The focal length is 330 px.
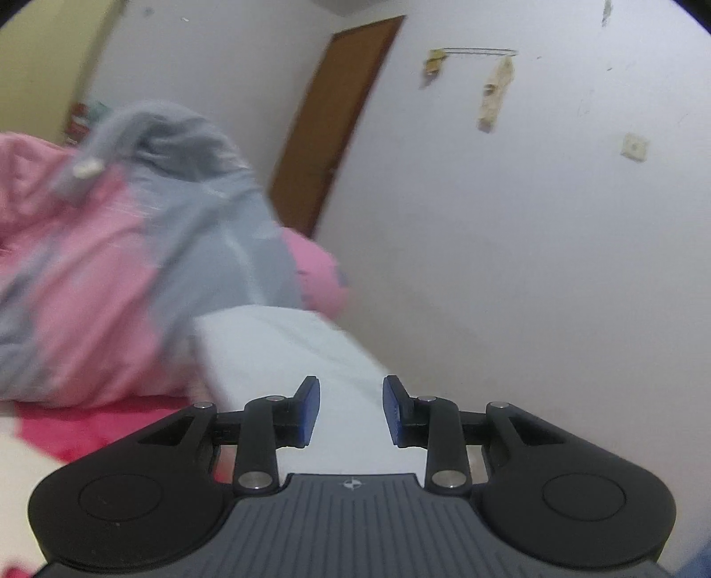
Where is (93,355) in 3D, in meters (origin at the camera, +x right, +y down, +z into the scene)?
(-0.311, 0.059, 0.307)

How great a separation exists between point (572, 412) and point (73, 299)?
120.3 centimetres

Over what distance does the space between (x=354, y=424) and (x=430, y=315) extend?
1060mm

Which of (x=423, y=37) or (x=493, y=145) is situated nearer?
(x=493, y=145)

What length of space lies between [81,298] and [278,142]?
2.372m

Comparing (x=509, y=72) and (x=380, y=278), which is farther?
(x=380, y=278)

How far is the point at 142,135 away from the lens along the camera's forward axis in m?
0.379

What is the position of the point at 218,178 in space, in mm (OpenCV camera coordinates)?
(-235, -224, 522)

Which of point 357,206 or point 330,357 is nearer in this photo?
point 330,357

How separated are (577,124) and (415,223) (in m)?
0.788

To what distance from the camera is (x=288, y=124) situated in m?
2.267

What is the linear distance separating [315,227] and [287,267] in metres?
1.470

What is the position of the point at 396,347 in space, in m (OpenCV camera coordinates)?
(0.188, 0.178, 1.427)

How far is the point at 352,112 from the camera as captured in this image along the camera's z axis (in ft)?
5.502

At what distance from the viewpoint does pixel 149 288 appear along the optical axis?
37.3 centimetres

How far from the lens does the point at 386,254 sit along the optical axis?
4.869ft

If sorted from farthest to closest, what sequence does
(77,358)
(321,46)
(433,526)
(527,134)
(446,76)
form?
(321,46)
(446,76)
(527,134)
(77,358)
(433,526)

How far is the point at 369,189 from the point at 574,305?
1.097m

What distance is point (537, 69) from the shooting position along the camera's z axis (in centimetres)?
89.0

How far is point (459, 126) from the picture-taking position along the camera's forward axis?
1.183 m

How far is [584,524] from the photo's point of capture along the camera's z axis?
0.038 meters

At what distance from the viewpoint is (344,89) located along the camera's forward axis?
5.787 feet

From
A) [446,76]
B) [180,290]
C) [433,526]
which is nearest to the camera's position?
[433,526]
